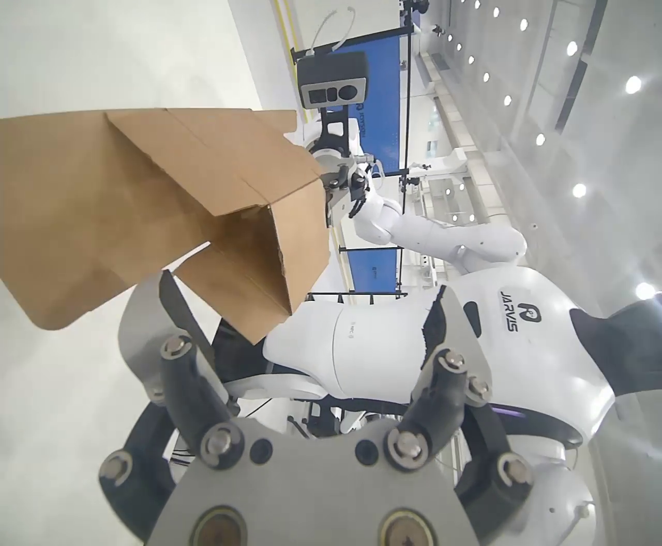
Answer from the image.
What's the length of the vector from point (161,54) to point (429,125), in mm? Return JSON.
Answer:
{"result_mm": 7003}
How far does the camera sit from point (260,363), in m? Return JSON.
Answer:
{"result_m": 0.67}
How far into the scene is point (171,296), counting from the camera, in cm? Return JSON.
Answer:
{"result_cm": 9}
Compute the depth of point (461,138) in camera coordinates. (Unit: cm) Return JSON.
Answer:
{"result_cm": 553}
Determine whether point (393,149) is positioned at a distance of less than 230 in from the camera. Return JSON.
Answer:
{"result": true}
